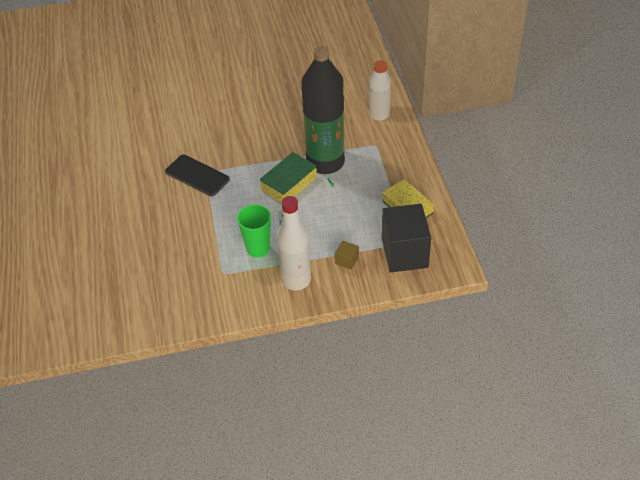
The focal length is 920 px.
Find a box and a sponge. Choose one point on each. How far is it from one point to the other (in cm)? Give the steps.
Box: at (406, 237), depth: about 181.2 cm
Sponge: at (288, 177), depth: about 201.2 cm
Offset across the image: about 27.2 cm
Depth offset = 201.2 - 181.2 = 20.0 cm
Straight-line distance = sqrt(offset across the image^2 + depth offset^2) = sqrt(27.2^2 + 20.0^2) = 33.8 cm
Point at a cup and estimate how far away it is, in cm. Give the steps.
Pixel: (255, 229)
Opposite edges: (254, 204), (254, 256)
Size in the image = 256 - 204 = 52 px
Physical size: about 10.8 cm
Distance = focal length * physical size / size in the image = 920 * 10.8 / 52 = 191.1 cm
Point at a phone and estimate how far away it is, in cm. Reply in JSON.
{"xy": [197, 175], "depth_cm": 206.6}
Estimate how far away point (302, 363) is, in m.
2.80
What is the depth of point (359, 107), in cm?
220.8
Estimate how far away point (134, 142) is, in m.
2.15
